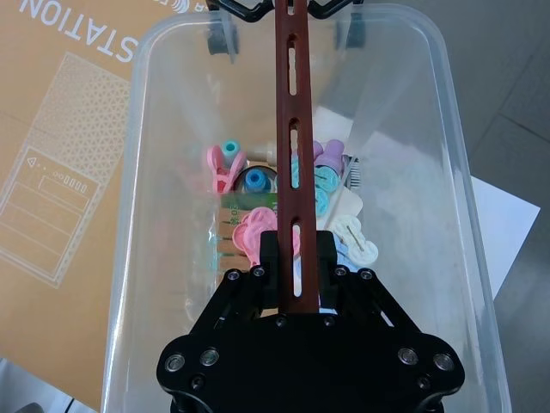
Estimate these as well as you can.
What's the spatial distance between the spot at <19, 126> and the spot at <15, 98>, in inches?
Answer: 1.7 inches
Can you tell how far the spot at <73, 236> is from the camera, in inches?
Answer: 19.7 inches
Range to the spot at <504, 85>, in inches?
Answer: 20.3 inches
Find the distance between the spot at <19, 126> and the camera. Report lengths in inches.
Answer: 20.0 inches
What depth does the camera see the spot at <41, 170> at, in inches?
Answer: 19.9 inches
How far off is the spot at <15, 98> from whoever took this picture, in inches?
Answer: 20.1 inches
